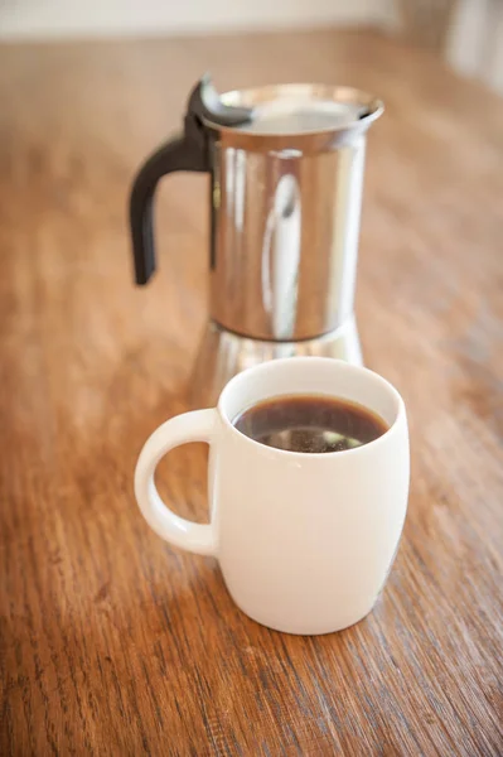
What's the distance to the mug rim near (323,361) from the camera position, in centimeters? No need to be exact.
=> 56 centimeters
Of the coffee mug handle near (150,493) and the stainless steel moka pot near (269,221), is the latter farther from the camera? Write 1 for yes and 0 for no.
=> 1
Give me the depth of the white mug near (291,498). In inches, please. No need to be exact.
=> 20 inches
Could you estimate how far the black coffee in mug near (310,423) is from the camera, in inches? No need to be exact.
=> 22 inches
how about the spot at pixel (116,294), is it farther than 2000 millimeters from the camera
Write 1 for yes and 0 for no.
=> 0
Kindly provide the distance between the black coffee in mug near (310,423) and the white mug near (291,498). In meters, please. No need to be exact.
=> 0.06 meters
